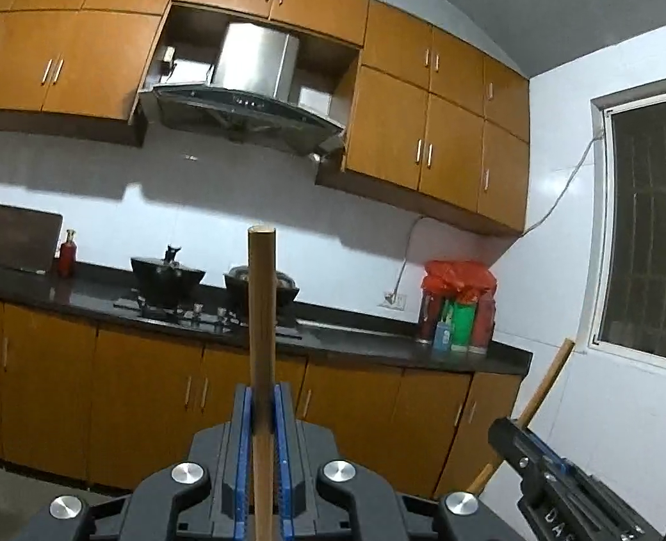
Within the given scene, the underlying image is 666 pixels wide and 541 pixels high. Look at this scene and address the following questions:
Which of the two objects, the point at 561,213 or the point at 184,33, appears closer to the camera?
the point at 184,33

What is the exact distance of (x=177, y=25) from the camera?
1573mm

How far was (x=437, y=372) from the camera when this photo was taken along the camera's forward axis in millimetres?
1646

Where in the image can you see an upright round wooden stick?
(260,328)

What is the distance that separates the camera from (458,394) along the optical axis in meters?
1.69

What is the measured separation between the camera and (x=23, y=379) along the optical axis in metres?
1.06

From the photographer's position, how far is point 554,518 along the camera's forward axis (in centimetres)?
11.0

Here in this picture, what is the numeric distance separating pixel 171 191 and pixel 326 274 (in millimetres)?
890

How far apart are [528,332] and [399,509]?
2132 mm

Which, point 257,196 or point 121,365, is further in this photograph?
point 257,196

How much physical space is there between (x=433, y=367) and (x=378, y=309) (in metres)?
0.60

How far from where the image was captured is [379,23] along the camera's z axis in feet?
5.68

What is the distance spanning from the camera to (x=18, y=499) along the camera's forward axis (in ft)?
2.98

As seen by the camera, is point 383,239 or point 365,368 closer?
point 365,368

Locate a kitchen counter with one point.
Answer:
(109, 289)

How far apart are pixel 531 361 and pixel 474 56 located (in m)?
1.68

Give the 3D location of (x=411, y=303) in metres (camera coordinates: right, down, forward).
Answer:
(0.455, 0.185, 2.247)

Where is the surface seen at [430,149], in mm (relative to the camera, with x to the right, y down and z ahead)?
(490, -587, 1835)

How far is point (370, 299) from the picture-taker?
215.5 cm
